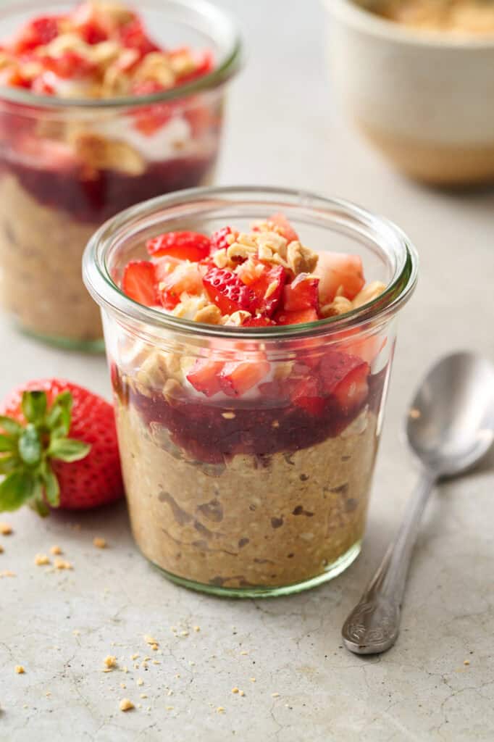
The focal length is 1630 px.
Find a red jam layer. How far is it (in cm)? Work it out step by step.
Location: (245, 422)
Opposite edges: (121, 402), (377, 411)
Apparent span = √((377 − 121)² + (411 − 402)²) = 256 px
True span ≈ 6.7 cm
Distance from the camera = focal length × true span / apparent span = 1630 × 6.7 / 256 = 42.7 cm
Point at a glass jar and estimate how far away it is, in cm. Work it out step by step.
Location: (267, 437)
Opposite edges: (246, 594), (252, 188)
Apparent span = √((252 − 246)² + (594 − 188)²) = 406 px
True span ≈ 11.0 cm
Distance from the camera = focal length × true span / apparent span = 1630 × 11.0 / 406 = 44.2 cm
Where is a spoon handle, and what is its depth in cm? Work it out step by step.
Location: (387, 583)
Opposite edges: (361, 653), (430, 472)
Apparent span = √((430 − 361)² + (653 − 472)²) = 194 px
True span ≈ 5.4 cm
Distance from the camera = focal length × true span / apparent span = 1630 × 5.4 / 194 = 45.4 cm
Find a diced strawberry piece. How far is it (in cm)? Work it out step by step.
Location: (345, 379)
Opposite edges: (331, 350), (358, 407)
Apparent span = √((358 − 331)² + (407 − 350)²) = 63 px
True span ≈ 1.7 cm
Distance from the camera = focal length × true span / apparent span = 1630 × 1.7 / 63 = 44.0 cm
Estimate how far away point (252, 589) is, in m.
0.46
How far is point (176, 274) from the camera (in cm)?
44.6
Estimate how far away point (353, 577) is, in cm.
46.9
